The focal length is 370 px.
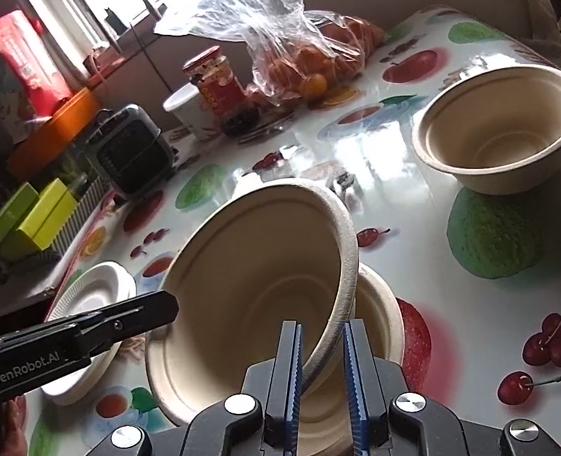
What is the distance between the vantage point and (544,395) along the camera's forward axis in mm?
132

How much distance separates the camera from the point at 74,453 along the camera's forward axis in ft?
0.877

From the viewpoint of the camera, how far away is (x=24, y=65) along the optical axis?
671 millimetres

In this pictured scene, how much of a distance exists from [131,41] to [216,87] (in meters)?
0.443

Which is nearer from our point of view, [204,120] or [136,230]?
[136,230]

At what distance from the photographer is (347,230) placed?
146 millimetres

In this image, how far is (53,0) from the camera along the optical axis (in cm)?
74.7

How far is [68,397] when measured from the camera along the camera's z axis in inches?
11.80

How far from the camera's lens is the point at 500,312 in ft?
0.579

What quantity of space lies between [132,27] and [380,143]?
720mm

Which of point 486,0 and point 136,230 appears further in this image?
point 486,0

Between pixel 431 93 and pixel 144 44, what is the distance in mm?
694

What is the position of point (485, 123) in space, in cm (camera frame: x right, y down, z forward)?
(16.7, -8.8, 26.2)

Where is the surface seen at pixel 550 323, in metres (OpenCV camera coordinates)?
(0.142, 0.051, 0.153)

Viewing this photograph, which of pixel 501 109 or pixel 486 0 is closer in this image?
pixel 501 109

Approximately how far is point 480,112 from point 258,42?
37.0 centimetres

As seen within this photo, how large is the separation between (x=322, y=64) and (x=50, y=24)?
31.30 inches

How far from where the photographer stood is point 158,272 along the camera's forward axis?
0.395 m

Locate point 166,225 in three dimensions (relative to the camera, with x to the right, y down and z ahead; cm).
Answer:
(-14.9, -0.4, 46.7)

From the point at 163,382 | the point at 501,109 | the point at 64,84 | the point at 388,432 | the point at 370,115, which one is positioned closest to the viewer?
the point at 388,432

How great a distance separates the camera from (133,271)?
0.433 m

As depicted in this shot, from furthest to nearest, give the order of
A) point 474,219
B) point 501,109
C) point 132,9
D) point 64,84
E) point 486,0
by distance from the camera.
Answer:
point 64,84, point 132,9, point 486,0, point 501,109, point 474,219

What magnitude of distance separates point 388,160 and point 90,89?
84.0cm
